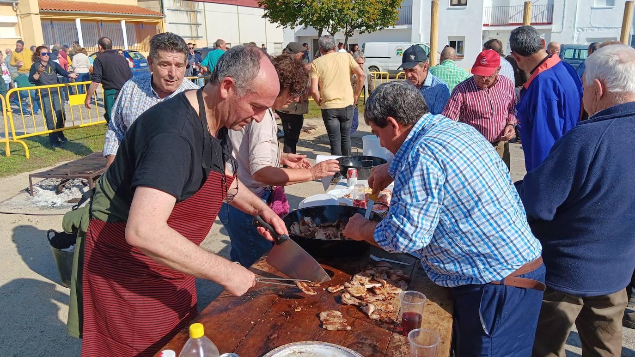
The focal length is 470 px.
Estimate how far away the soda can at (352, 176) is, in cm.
403.1
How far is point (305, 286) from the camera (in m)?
2.227
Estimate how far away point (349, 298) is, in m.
2.109
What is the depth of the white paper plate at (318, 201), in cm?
379.3
